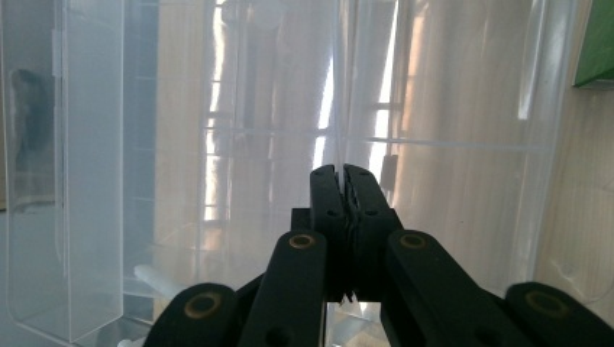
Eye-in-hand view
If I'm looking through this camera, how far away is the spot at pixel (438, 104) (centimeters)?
It's about 26.1cm away.
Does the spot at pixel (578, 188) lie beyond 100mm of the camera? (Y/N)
Y.
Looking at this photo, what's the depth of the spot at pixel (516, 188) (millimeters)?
Roughly 245mm from the viewpoint.
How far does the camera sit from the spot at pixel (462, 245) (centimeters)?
Somewhere near 26.4cm.
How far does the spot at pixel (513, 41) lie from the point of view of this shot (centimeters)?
Its depth is about 23.7cm.
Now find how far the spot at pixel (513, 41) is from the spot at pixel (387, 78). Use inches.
It's about 3.8in.
